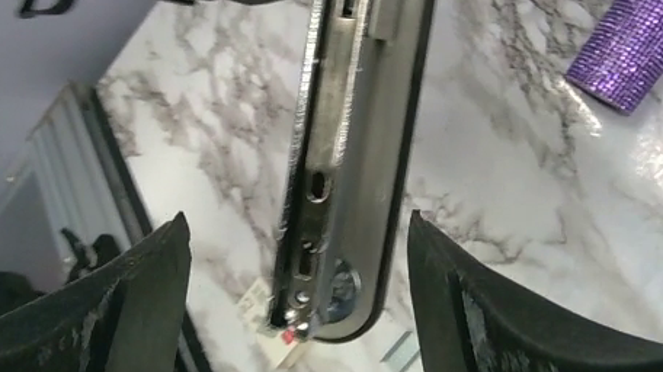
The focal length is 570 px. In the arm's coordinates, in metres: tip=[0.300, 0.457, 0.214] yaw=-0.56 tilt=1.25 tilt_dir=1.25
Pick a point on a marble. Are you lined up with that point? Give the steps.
Marble: pixel (641, 221)
Going straight down, the gripper lands at: (394, 256)
Offset right in the image ≈ 0.061 m
Offset up in the image ≈ 0.025 m
Image right, in the arm's axes = (cos(yaw), sin(yaw)) = (cos(-0.56), sin(-0.56)) = (0.847, -0.531)
Image up, in the arm's axes = (-sin(yaw), cos(yaw)) = (0.531, 0.847)
Move = offset right × image right + offset up × image up = 0.061 × (0.847, -0.531) + 0.025 × (0.531, 0.847) = (0.065, -0.011) m
Target = tip + move = (0.300, 0.457) + (0.065, -0.011) = (0.365, 0.446) m
Distance to move = √(0.065² + (-0.011)²) = 0.066 m
Lined up (within 0.02 m)? 0.066 ≥ 0.02, so no
